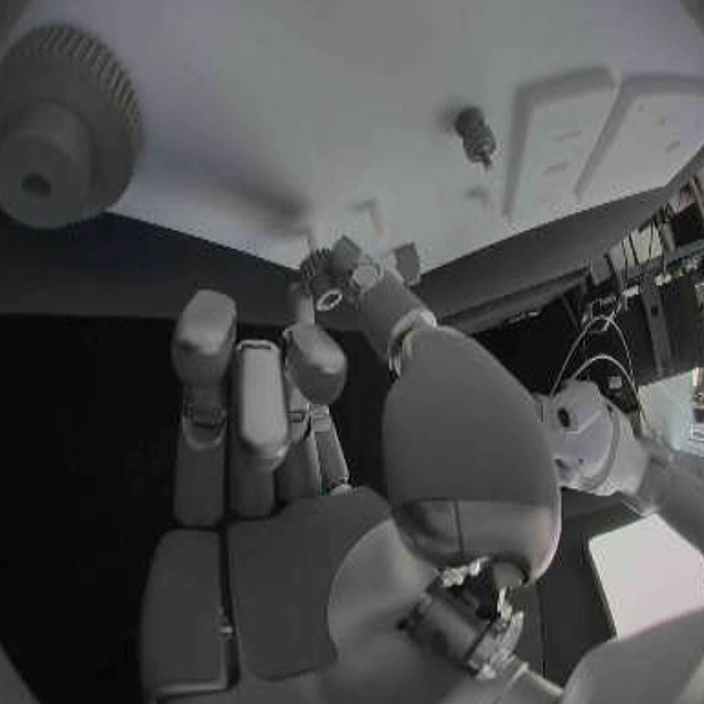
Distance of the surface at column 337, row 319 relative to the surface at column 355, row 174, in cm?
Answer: roughly 25.4 centimetres
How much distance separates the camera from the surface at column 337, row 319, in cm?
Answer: roughly 35.8 centimetres
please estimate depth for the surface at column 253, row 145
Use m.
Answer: roughly 0.076 metres
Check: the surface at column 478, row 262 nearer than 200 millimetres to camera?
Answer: nope
